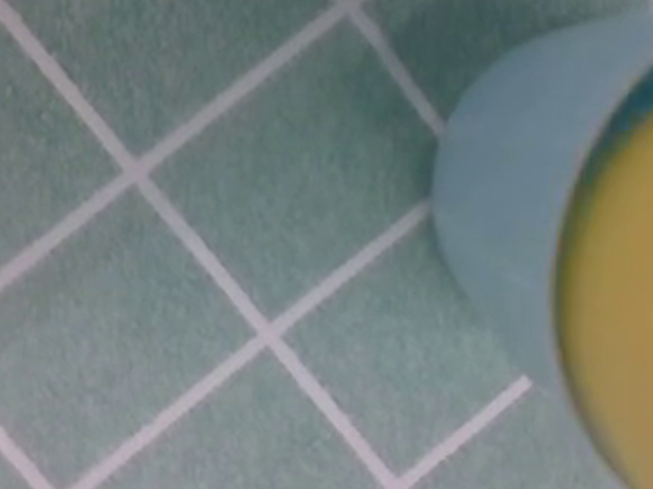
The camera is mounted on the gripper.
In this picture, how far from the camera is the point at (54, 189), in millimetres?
~234 millimetres
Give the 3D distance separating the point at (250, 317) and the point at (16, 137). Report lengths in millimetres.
~52 millimetres
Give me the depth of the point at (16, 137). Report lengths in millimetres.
~231 millimetres
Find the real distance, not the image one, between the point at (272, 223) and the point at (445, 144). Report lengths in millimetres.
~34 millimetres
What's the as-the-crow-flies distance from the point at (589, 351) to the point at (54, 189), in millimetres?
~113 millimetres
